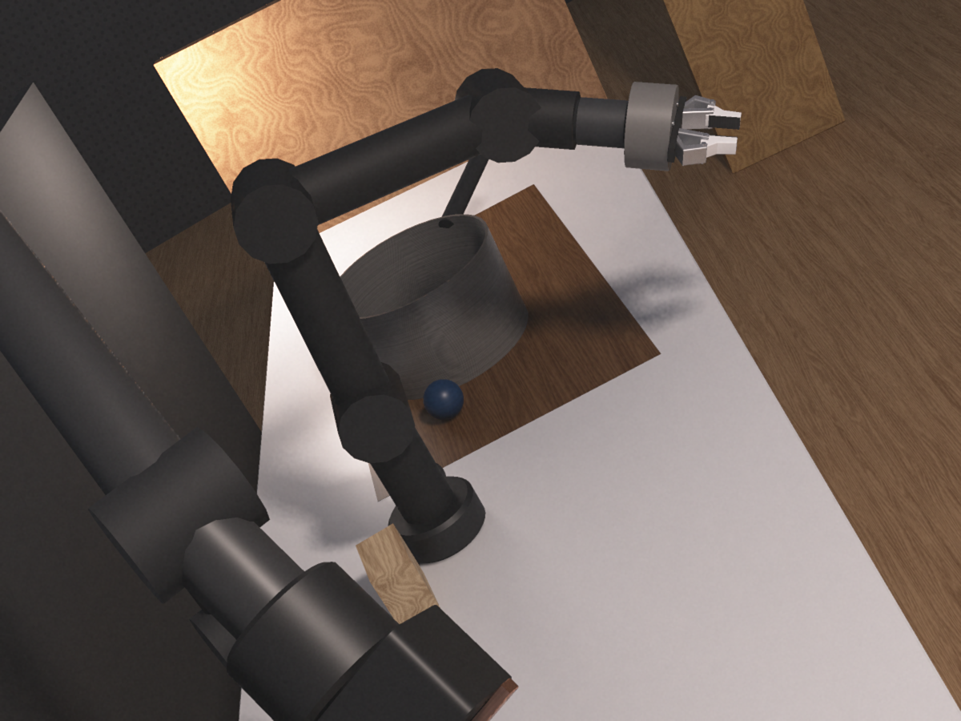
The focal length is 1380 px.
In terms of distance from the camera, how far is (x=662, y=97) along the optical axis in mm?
1159

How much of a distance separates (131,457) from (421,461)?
575 mm

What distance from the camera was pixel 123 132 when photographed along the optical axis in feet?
14.50

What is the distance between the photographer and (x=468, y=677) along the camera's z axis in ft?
2.03

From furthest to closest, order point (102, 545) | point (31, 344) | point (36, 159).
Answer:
point (36, 159) → point (102, 545) → point (31, 344)

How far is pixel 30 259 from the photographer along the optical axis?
2.458 feet

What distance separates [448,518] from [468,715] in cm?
64.3

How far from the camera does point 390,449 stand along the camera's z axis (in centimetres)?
119.8

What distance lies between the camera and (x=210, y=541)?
2.126 feet

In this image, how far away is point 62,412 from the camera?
0.69 m

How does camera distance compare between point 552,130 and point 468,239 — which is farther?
point 468,239

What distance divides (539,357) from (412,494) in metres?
0.30

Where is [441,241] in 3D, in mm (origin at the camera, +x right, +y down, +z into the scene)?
(-46, -140, 1625)

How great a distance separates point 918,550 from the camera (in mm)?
1927

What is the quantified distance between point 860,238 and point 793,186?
330 mm

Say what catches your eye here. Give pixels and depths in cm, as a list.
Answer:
- pot (450, 314): 146.6 cm

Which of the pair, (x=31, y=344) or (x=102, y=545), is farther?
(x=102, y=545)

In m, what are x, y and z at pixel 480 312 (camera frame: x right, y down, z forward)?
(0.000, -0.051, 1.485)
